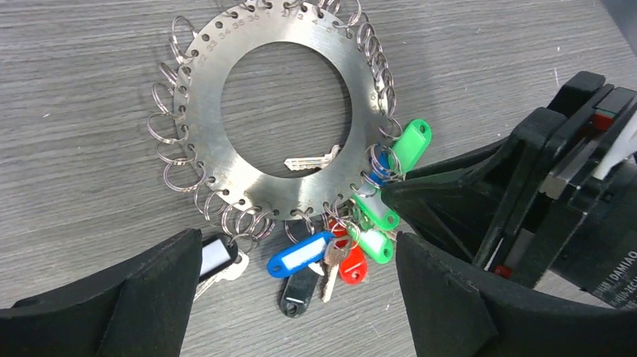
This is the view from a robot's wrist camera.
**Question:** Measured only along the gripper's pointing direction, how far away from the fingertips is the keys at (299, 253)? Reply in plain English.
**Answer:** The axial distance from the jaws to the keys at (299, 253) is 1.4 inches.

